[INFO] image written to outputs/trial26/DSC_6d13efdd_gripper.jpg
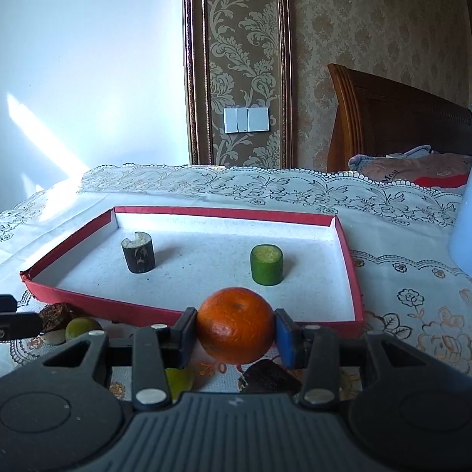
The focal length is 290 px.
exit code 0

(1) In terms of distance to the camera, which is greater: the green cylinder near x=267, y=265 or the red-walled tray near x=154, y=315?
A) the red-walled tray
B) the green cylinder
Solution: B)
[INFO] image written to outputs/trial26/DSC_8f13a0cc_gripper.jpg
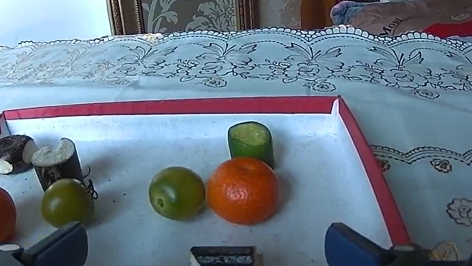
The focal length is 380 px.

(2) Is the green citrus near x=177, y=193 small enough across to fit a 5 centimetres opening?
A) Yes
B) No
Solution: A)
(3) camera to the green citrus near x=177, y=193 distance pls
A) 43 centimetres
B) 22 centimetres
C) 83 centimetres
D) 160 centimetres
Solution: B)
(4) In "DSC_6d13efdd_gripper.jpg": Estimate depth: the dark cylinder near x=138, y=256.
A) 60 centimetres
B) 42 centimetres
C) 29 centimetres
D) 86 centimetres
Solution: C)
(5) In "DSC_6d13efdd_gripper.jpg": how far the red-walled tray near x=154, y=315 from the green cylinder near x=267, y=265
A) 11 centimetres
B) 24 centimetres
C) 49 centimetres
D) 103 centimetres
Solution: A)
